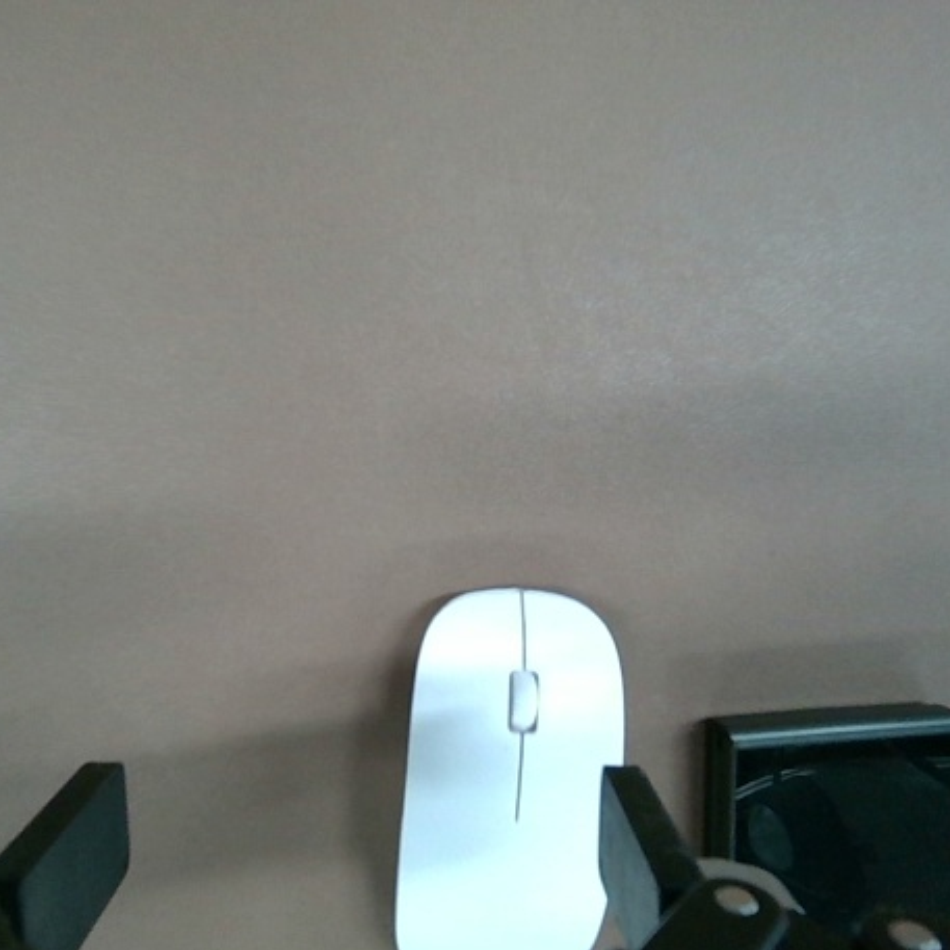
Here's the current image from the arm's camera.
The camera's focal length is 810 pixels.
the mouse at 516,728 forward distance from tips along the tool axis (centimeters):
4
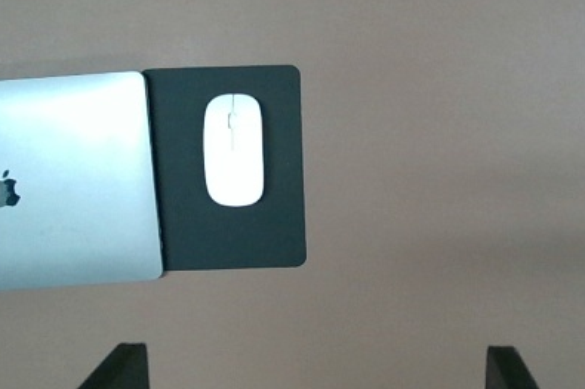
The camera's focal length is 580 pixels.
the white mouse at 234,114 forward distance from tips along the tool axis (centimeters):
42
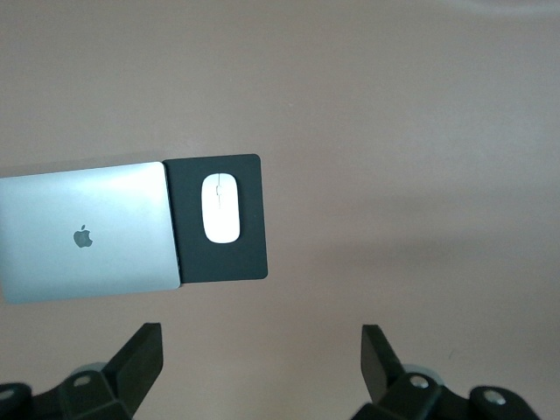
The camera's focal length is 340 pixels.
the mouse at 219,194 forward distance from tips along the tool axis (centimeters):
39
